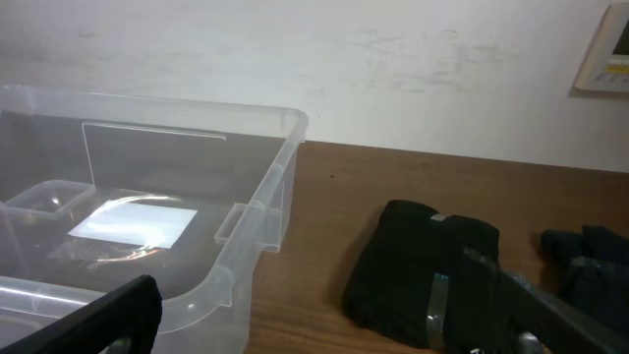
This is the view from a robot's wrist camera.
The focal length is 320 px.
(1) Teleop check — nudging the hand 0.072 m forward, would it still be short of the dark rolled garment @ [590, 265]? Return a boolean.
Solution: true
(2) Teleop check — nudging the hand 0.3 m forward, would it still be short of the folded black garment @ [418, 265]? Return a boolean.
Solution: false
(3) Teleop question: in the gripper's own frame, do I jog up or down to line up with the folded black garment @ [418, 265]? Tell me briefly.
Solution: Shift down.
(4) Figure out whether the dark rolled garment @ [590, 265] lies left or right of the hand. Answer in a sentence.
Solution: For alignment with the dark rolled garment @ [590, 265], the direction of travel is right.
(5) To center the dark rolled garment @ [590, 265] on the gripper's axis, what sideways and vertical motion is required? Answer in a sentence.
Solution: Move the gripper 0.271 m to the right and 0.137 m down.
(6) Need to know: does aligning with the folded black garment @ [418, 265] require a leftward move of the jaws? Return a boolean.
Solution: false
